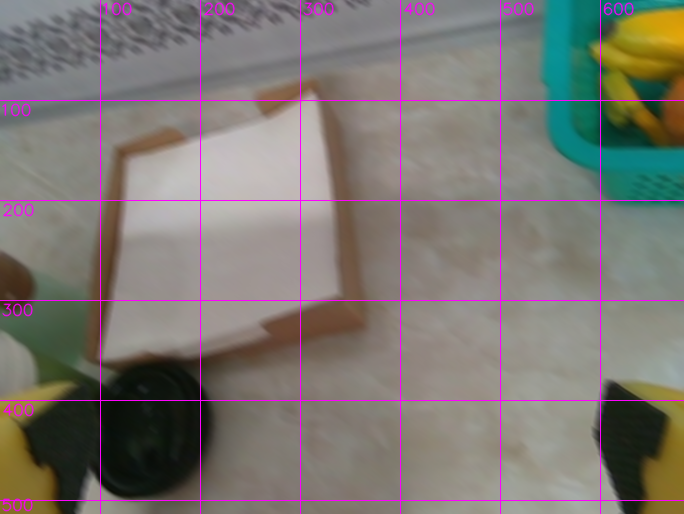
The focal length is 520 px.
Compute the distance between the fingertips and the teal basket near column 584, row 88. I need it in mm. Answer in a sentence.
That's about 321 mm.
